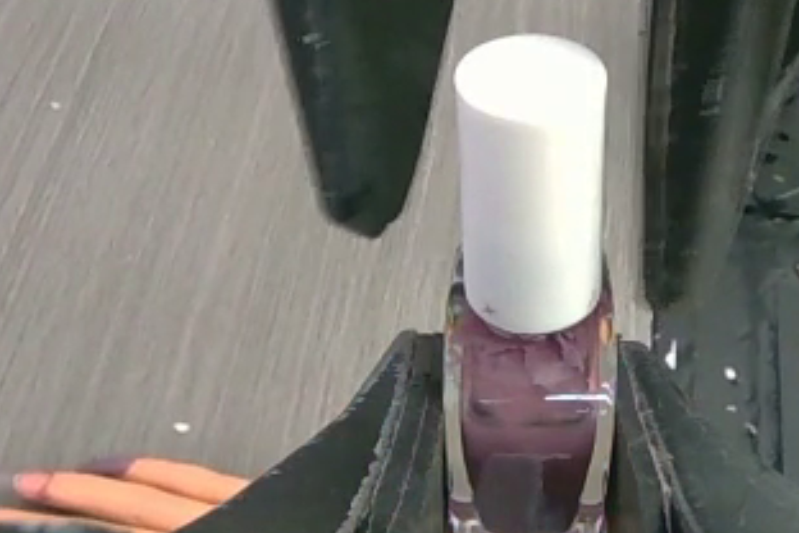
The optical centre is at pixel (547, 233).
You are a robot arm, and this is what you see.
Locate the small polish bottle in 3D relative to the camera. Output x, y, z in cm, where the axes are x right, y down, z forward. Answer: (-0.2, 1.3, 11.5)
